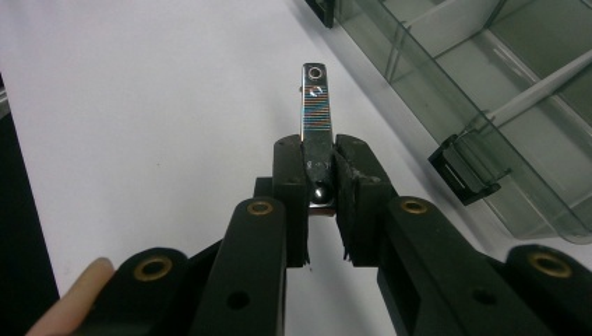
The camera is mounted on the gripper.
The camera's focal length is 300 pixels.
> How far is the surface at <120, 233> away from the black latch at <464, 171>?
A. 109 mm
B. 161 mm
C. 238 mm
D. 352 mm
B. 161 mm
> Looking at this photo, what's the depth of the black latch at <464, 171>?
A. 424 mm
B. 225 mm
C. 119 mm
C. 119 mm
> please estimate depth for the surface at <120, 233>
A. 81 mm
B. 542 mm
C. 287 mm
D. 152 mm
D. 152 mm
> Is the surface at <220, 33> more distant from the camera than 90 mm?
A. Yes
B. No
A. Yes
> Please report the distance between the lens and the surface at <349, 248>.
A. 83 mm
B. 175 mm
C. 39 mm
A. 83 mm
